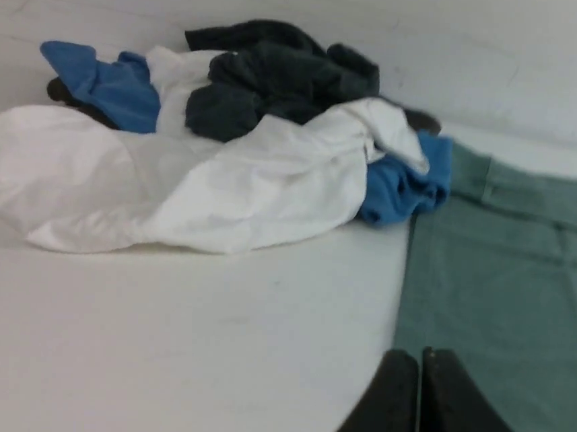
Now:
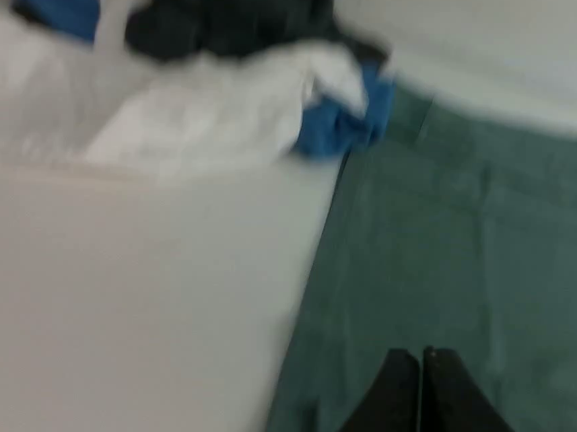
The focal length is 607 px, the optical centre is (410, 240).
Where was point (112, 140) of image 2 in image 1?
[181, 211]
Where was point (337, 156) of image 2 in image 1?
[405, 221]
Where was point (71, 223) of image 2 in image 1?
[140, 293]
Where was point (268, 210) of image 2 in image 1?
[346, 274]
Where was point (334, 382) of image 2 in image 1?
hidden
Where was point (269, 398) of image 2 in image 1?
out of view
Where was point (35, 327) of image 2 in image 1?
[104, 389]
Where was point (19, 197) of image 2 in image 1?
[86, 274]
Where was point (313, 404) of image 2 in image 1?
out of view
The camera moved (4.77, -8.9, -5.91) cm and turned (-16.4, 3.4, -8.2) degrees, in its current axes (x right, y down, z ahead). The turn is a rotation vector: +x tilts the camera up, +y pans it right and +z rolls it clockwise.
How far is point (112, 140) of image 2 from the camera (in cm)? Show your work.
Match in image 1: (181, 211)
Lens distortion: small
Corrected for the turn = (181, 211) rotated by (16.4, -3.4, 8.2) degrees = (142, -13)
Shift in y = -13 - 140 = -153 px
Pixels from centre = -13 - 240 = -253 px
Depth = (focal length · move down - pixels from centre · move ahead) / shift = (607 · (-8.9) - (-253) · (-5.91)) / (-153) = (-5402.3 - 1495.23) / (-153) = -6897.53 / (-153) = 45.1 cm
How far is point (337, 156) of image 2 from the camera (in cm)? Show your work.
Match in image 1: (405, 221)
Lens distortion: small
Corrected for the turn = (405, 221) rotated by (16.4, -3.4, 8.2) degrees = (383, 38)
Shift in y = 38 - 156 = -118 px
Pixels from centre = 38 - 240 = -202 px
Depth = (focal length · move down - pixels from centre · move ahead) / shift = (607 · (-8.9) - (-202) · (-5.91)) / (-118) = (-5402.3 - 1193.82) / (-118) = -6596.12 / (-118) = 55.9 cm
